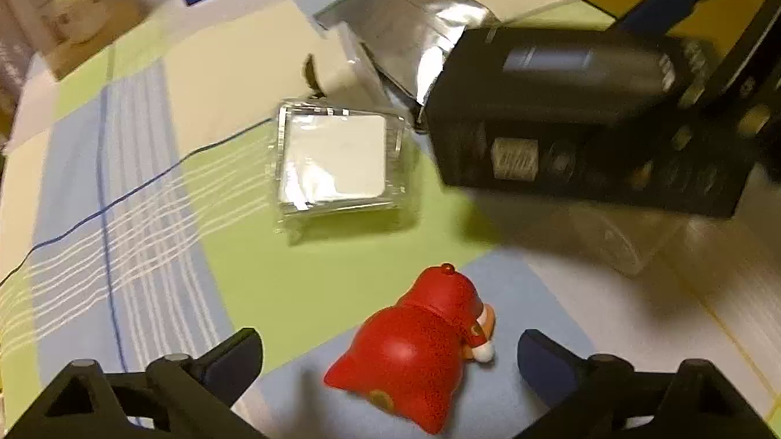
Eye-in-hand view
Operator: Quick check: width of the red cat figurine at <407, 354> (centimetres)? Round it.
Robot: about 4 centimetres
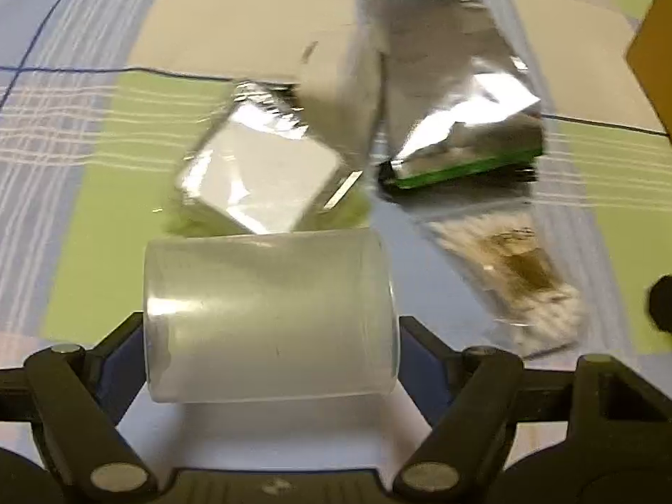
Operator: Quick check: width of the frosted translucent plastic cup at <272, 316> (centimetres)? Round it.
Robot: about 5 centimetres
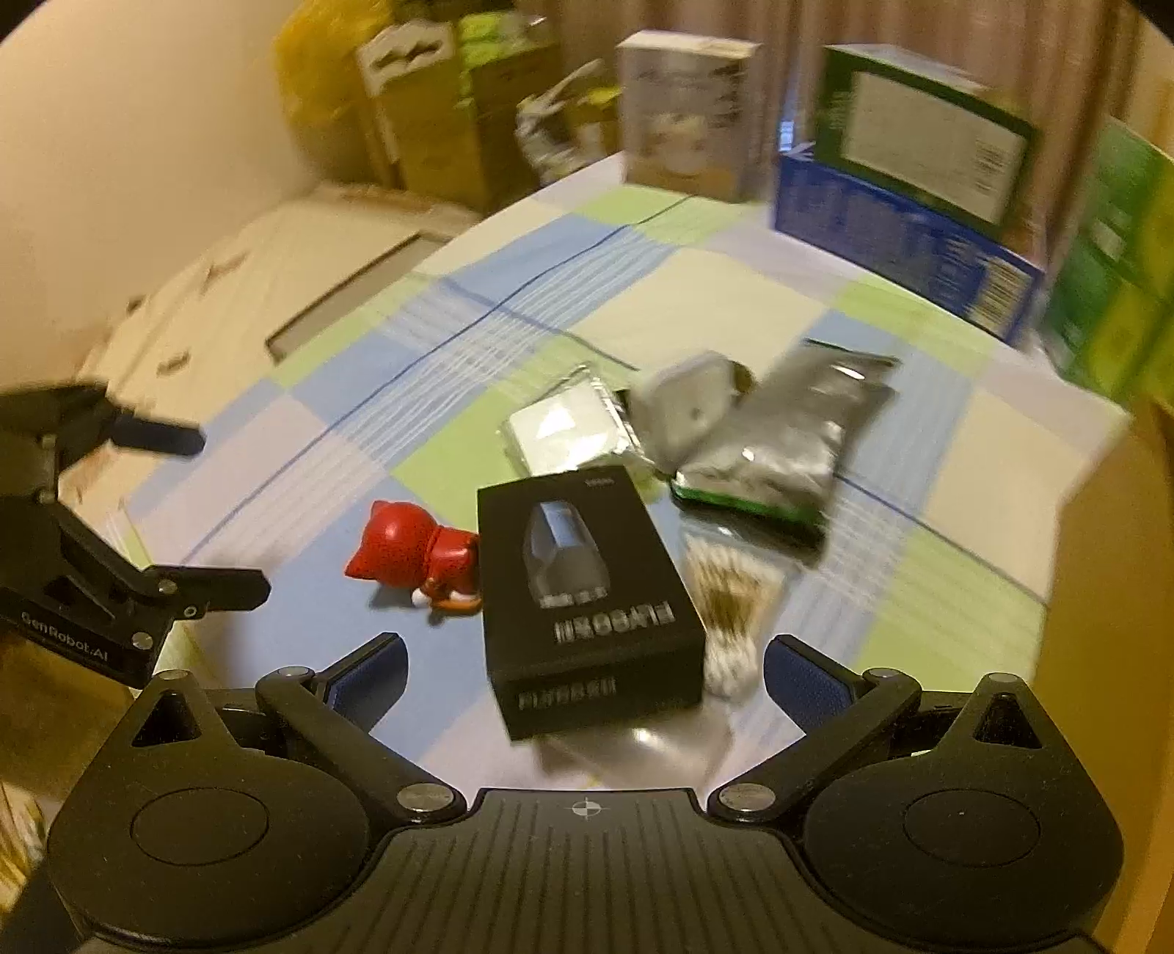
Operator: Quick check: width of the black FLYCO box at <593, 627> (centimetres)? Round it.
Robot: about 8 centimetres
